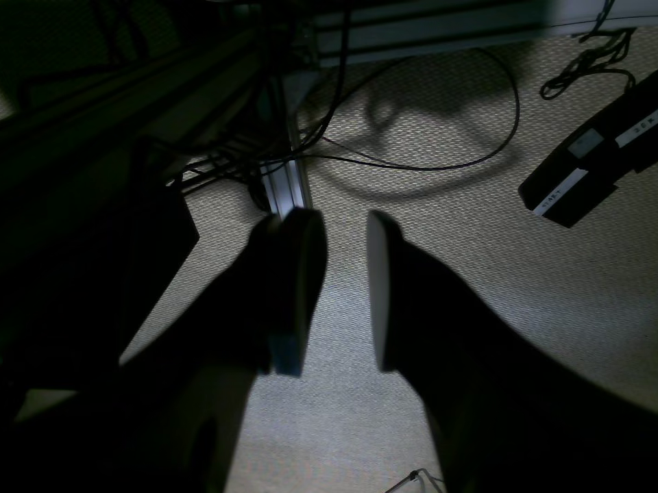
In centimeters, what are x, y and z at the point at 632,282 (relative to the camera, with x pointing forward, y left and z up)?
(71.7, -58.9, -7.0)

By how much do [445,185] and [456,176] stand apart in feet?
0.073

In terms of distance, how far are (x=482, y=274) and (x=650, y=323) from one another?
38.6cm

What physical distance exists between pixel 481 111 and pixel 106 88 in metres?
0.511

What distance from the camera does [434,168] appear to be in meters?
0.624

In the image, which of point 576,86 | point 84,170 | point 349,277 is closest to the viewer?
point 84,170

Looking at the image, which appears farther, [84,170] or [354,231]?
[354,231]

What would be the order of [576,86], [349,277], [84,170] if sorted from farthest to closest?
1. [349,277]
2. [576,86]
3. [84,170]

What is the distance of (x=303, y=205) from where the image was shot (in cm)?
65.0

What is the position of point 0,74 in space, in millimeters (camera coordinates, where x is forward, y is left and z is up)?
(637, 561, 293)

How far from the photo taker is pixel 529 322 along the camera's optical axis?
0.798 metres

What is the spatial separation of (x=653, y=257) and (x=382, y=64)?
60.9 centimetres

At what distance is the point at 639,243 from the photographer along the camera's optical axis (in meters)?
0.666

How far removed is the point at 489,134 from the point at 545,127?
83 millimetres

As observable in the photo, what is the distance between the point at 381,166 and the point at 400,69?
0.495 feet

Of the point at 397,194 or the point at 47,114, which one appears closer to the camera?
the point at 47,114

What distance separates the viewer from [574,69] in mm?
523

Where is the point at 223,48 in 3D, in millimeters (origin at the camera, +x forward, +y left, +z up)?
(353, 99, 186)

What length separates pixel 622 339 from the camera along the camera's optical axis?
0.804 meters

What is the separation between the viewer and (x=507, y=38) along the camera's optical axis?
18.35 inches

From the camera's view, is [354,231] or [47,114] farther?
[354,231]

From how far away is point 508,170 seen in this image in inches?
24.18

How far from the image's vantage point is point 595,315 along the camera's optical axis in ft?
2.526
